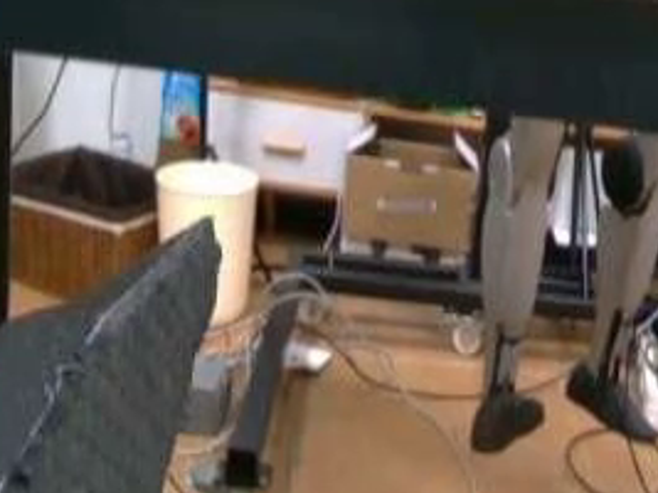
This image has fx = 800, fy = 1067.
The depth of the surface at (82, 134) is 2.8 m.
From the viewpoint of this photo, the surface at (65, 104) is 2.7 m away.
By my estimate, the surface at (518, 462) is 1.6 m from the camera.
Depth-wise, of the surface at (272, 107) and the surface at (479, 486), the nearer is the surface at (479, 486).
